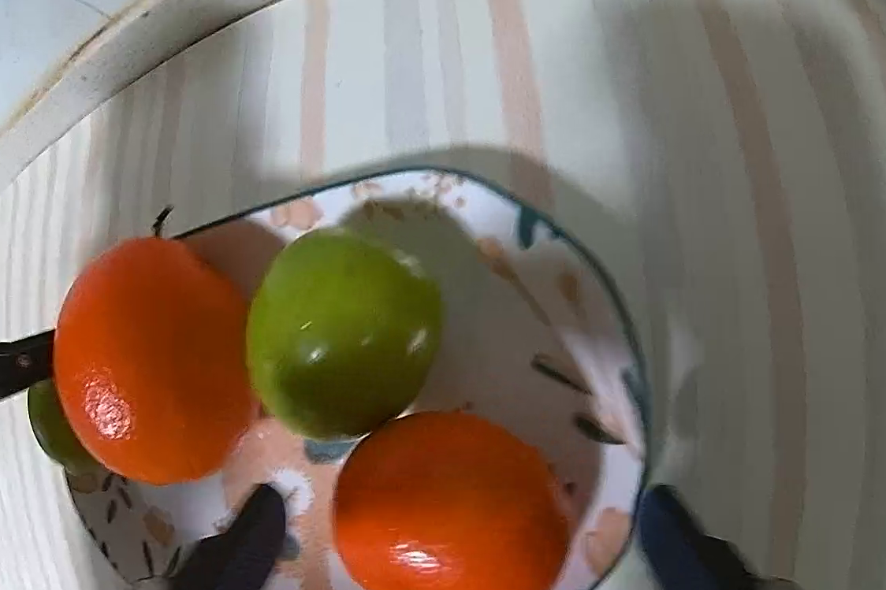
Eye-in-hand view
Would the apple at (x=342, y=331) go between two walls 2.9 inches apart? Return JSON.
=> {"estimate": true}
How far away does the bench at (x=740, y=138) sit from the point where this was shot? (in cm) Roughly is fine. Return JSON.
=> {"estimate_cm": 13}
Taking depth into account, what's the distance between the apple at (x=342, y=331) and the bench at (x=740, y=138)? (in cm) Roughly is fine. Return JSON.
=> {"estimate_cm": 14}
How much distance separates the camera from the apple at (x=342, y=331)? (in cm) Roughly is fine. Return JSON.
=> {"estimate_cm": 11}
